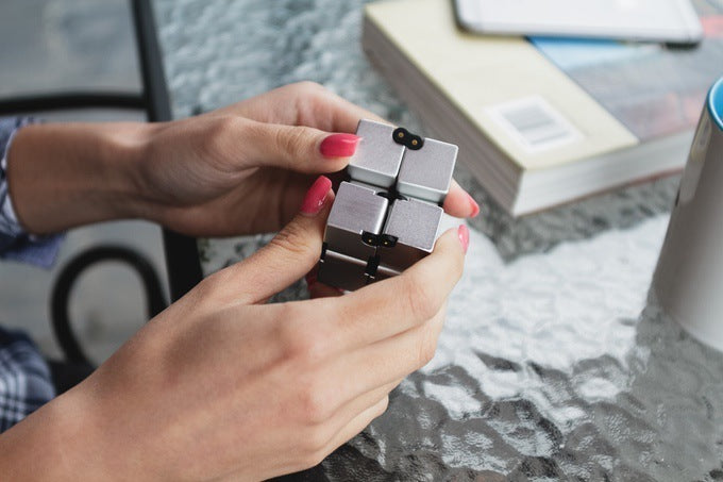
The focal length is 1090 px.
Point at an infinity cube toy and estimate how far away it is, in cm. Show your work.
Location: (386, 206)
Endpoints: (343, 287), (420, 138)
Span in pixels = √((420 − 343)² + (287 − 138)²) = 168 px
True span ≈ 5.8 cm
Depth = focal length × true span / span in pixels = 1090 × 5.8 / 168 = 37.6 cm
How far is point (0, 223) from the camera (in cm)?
49.2
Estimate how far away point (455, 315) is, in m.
0.42
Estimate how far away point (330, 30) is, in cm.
55.1
